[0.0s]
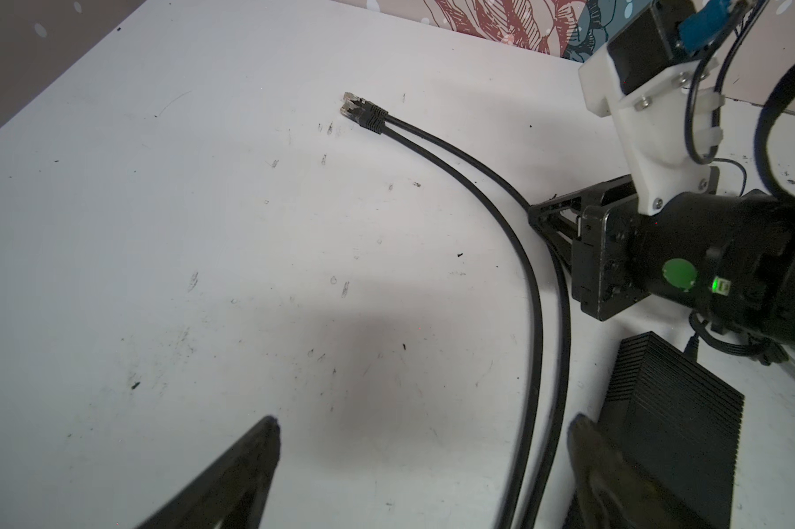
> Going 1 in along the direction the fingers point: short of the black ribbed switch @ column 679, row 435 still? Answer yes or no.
Yes.
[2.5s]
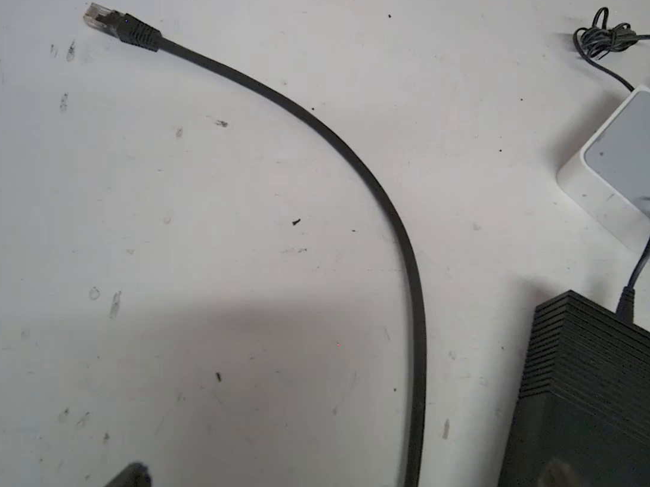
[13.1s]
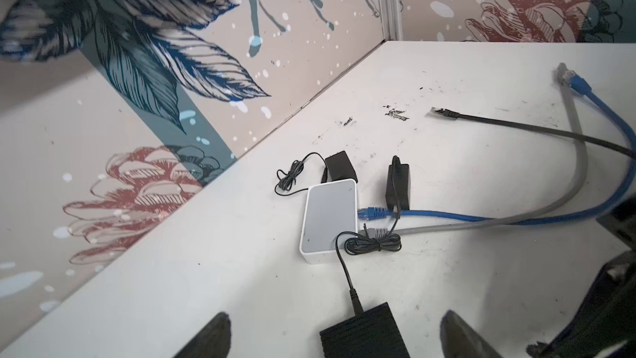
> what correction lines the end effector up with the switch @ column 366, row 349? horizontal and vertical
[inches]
Adjust 1.1 in to the right and 4.4 in down.
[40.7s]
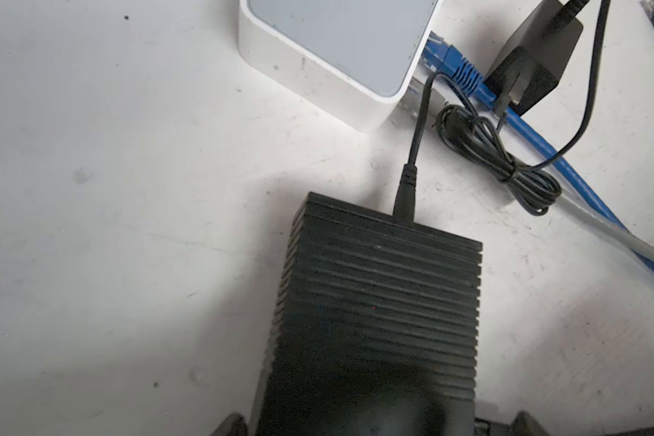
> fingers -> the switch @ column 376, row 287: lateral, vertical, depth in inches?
0.0 in to the right, 0.8 in up and 1.2 in forward to reach the switch @ column 376, row 287.
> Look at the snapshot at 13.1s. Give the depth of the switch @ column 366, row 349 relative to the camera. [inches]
Maybe 7.6 in.
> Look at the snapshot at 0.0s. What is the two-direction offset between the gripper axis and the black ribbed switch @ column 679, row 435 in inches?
Shift 6.0 in to the right and 3.1 in down.
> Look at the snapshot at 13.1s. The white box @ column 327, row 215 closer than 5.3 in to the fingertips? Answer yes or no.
No.
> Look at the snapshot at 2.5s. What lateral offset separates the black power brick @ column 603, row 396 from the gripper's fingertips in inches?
4.5 in to the right, roughly.
